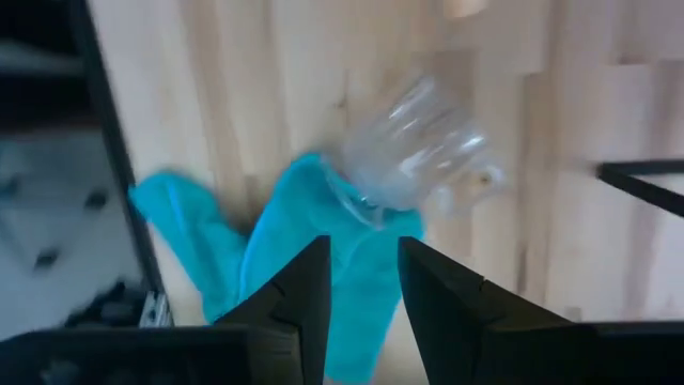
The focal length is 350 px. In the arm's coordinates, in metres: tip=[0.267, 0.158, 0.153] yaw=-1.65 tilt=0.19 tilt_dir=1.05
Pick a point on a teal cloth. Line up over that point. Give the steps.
Teal cloth: pixel (358, 273)
Spot straight below the gripper: (387, 177)
Offset right in the image ≈ -0.023 m
Offset up in the image ≈ -0.097 m
Image right, in the arm's axes = (cos(yaw), sin(yaw)) = (cos(-1.65), sin(-1.65)) = (-0.079, -0.997)
Image up, in the arm's axes = (-sin(yaw), cos(yaw)) = (0.997, -0.079)
Move = offset right × image right + offset up × image up = -0.023 × (-0.079, -0.997) + (-0.097) × (0.997, -0.079) = (-0.095, 0.031) m
New position = tip + move = (0.267, 0.158) + (-0.095, 0.031) = (0.172, 0.189) m
Length of the move = √((-0.095)² + 0.031²) = 0.100 m
Lined up already (within 0.02 m)? 0.100 ≥ 0.02, so no
